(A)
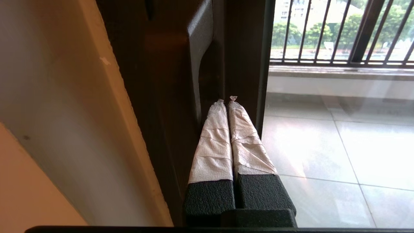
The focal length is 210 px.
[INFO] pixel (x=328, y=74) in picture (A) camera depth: 173 centimeters
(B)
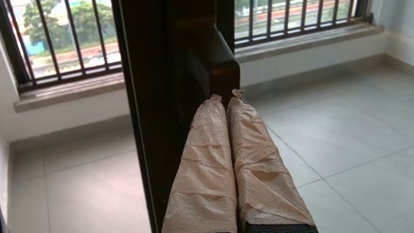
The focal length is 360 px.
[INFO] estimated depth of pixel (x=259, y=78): 237 centimeters
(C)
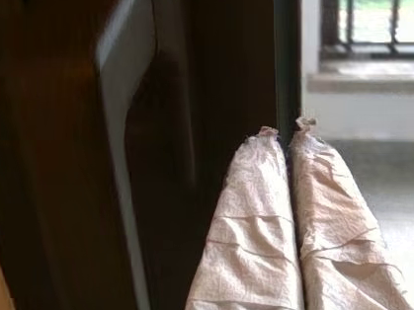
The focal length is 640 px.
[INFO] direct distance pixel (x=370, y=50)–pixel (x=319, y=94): 23 centimeters
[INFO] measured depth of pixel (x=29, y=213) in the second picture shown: 157 centimeters
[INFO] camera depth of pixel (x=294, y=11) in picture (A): 161 centimeters
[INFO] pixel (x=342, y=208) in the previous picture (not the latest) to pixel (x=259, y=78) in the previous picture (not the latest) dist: 104 centimeters
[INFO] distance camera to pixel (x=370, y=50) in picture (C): 199 centimeters
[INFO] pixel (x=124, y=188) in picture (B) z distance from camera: 170 centimeters
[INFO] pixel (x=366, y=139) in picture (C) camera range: 199 centimeters
